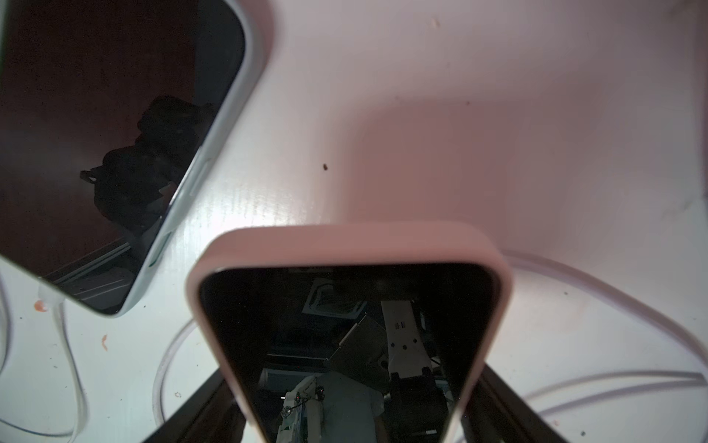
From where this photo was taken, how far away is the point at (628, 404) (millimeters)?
138 millimeters.
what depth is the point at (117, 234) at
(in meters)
0.108 meters.
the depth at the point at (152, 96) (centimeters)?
8.8 centimeters.
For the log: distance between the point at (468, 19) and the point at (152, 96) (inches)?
4.4 inches.
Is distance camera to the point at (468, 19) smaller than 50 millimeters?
No.
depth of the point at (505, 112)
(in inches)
3.6 inches.
